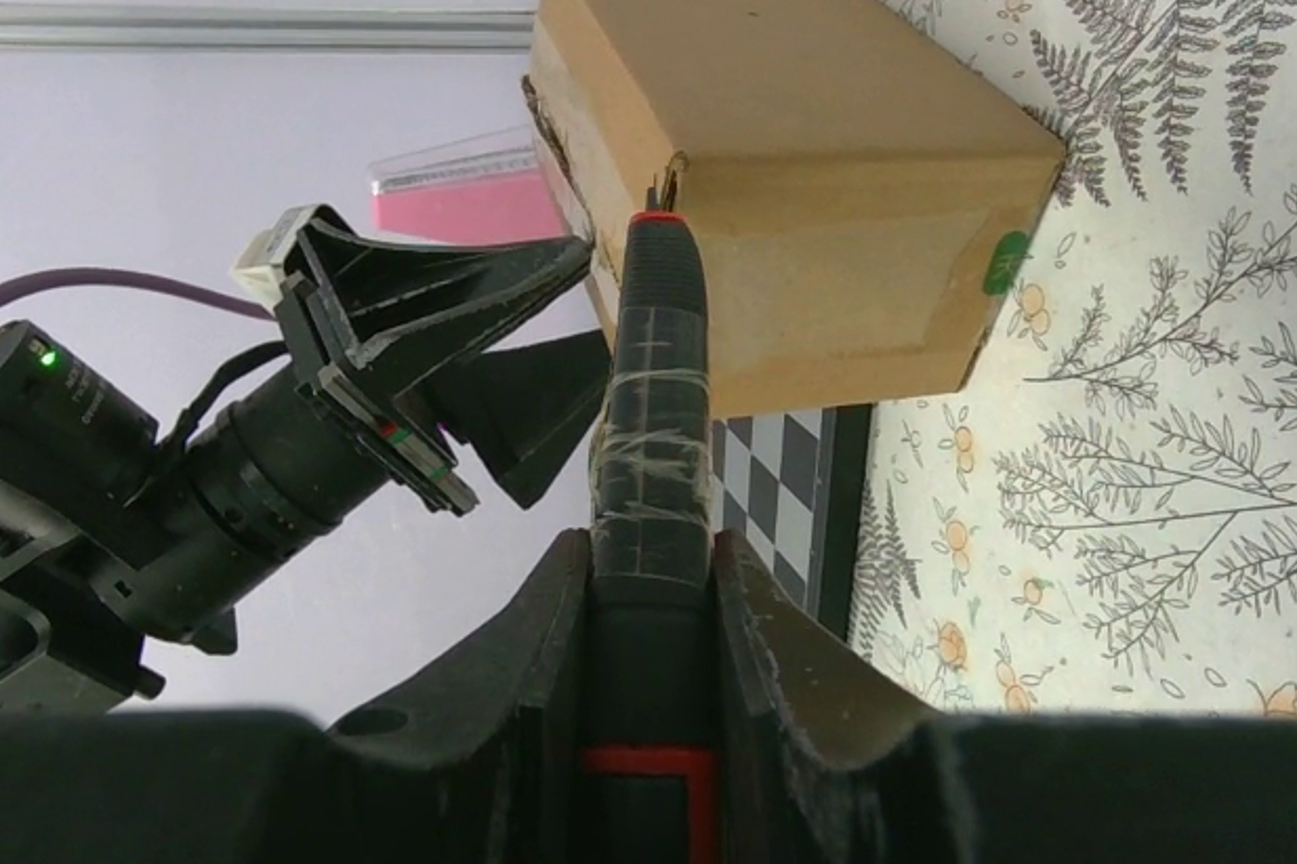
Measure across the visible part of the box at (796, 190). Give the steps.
True size ≈ 16.3 cm
Edge pixels: (554, 181), (1043, 201)
Size in pixels = √((1043 - 554)² + (201 - 181)²) = 489 px
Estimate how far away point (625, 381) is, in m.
0.147
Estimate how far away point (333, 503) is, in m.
0.322
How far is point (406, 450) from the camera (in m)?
0.305
